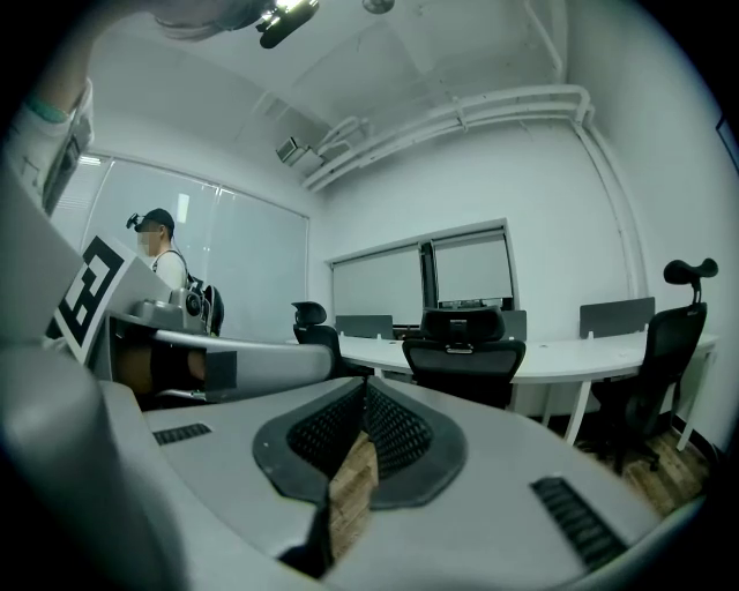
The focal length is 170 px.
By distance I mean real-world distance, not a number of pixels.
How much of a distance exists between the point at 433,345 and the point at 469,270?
1.14m

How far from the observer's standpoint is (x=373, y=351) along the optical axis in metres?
1.30

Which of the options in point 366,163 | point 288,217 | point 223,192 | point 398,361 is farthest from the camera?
point 288,217

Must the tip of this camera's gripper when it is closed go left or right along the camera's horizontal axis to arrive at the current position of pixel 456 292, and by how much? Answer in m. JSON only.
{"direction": "right", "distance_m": 0.830}

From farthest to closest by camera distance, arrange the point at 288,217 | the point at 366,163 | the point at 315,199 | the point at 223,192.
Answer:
the point at 315,199 > the point at 288,217 > the point at 366,163 > the point at 223,192

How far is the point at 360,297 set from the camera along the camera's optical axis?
6.957ft

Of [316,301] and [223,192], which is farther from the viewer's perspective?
[316,301]

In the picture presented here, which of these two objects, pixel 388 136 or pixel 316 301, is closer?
pixel 388 136

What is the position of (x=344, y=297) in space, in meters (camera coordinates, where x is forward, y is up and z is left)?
(2.272, -0.060, 0.322)

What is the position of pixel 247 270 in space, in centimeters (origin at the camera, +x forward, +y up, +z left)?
(156.2, 22.3, 123.3)

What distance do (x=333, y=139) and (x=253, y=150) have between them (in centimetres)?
97.5

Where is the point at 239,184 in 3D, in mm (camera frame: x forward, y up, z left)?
(1446, 1170, 1394)

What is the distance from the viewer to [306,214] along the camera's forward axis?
215.7cm

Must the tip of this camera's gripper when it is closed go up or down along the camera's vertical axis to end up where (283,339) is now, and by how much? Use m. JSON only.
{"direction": "down", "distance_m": 0.479}

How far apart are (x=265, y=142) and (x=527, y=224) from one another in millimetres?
2962

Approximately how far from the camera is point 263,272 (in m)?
1.70

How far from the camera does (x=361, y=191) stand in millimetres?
2051

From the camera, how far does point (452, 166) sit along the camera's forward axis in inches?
55.46

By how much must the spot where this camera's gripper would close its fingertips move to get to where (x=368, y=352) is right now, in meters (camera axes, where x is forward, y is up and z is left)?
(1.161, -0.397, -0.005)

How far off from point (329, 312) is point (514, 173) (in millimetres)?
2558

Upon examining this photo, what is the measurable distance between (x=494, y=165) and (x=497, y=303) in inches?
49.50

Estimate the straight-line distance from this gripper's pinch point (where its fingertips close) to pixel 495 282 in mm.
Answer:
1679

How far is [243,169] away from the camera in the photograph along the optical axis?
57.13 inches

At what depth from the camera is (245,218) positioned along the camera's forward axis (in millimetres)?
1537

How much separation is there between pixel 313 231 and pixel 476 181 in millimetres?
1981

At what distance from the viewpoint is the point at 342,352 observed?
130.2cm
